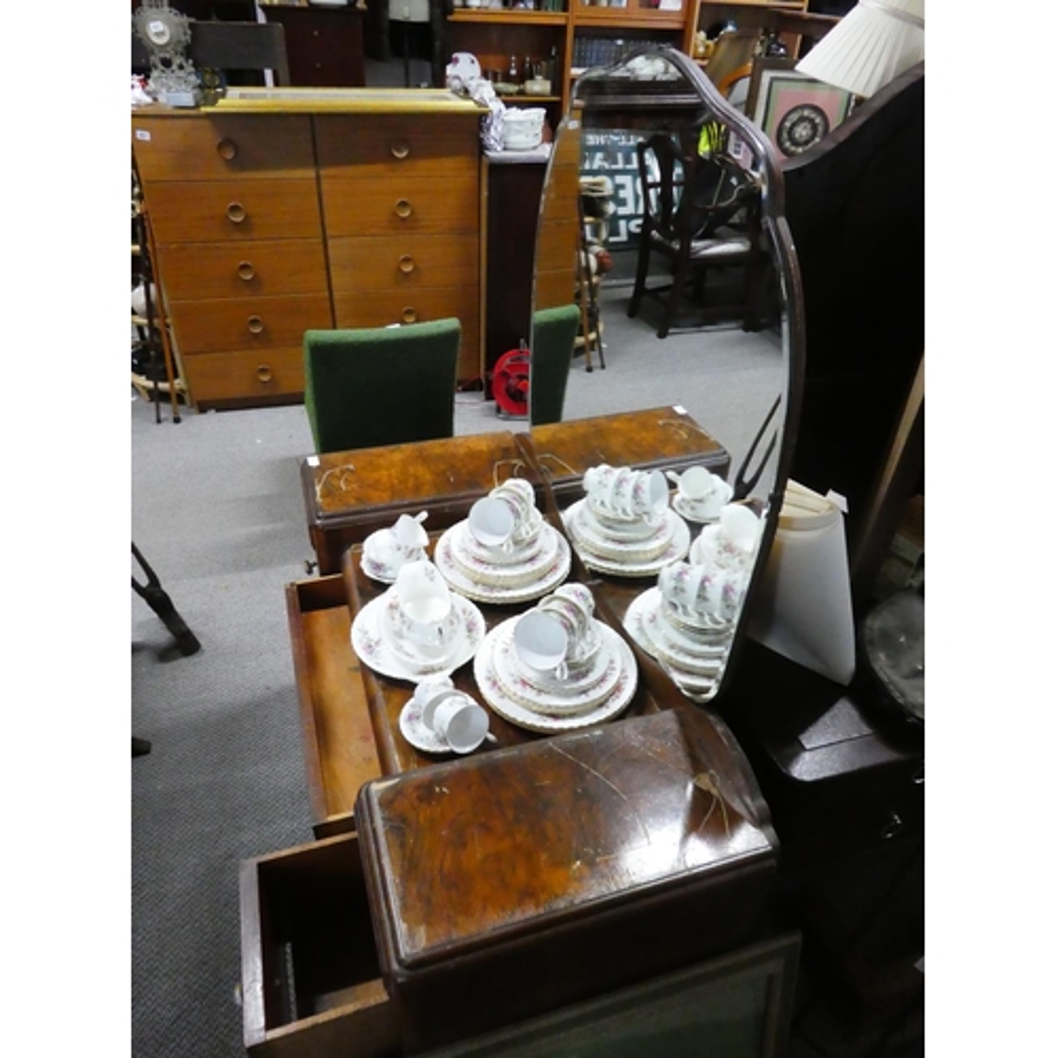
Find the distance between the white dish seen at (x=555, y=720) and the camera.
1.27 m
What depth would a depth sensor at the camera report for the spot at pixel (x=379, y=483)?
1.68 m
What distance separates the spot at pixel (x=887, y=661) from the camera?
1.22 m
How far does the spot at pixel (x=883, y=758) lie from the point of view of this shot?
1.17 m
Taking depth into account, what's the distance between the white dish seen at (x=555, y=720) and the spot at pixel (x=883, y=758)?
0.40 m
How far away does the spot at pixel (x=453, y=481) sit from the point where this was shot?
1.67 m
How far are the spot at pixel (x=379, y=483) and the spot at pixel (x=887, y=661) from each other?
0.87 m
